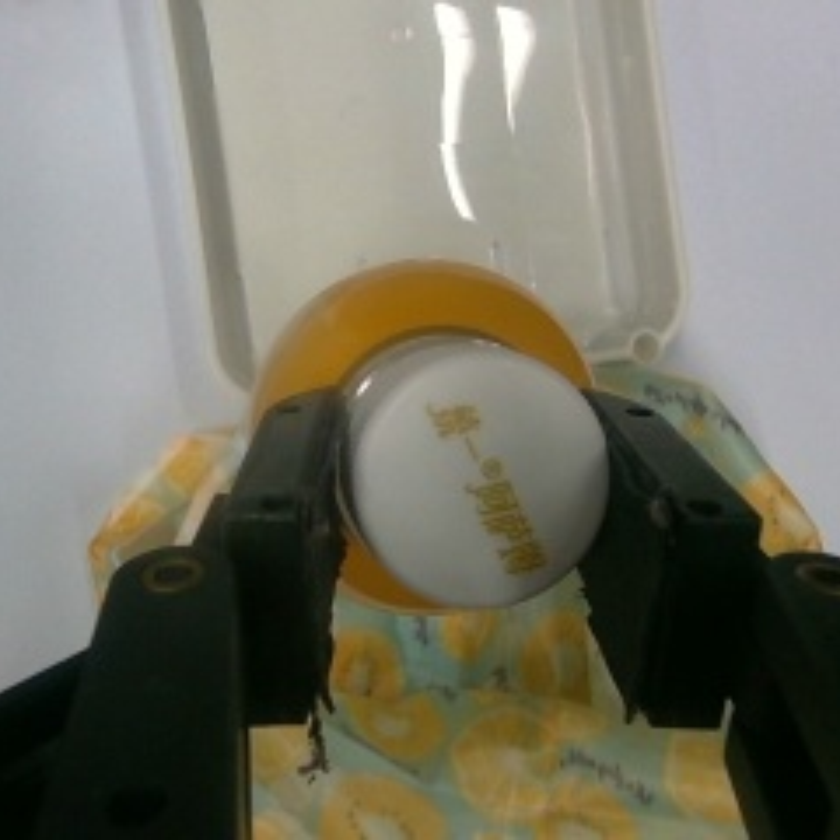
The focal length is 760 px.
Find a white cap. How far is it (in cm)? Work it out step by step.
Position in the image: (477, 467)
Endpoints: (477, 337), (477, 607)
Size in the image = 607 − 337 = 270 px
Actual size ≈ 3.3 cm
Distance from the camera = focal length × actual size ÷ size in the image = 760 × 3.3 ÷ 270 = 9.3 cm
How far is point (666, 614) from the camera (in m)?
0.077
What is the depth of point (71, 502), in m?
0.327
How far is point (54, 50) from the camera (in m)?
0.319
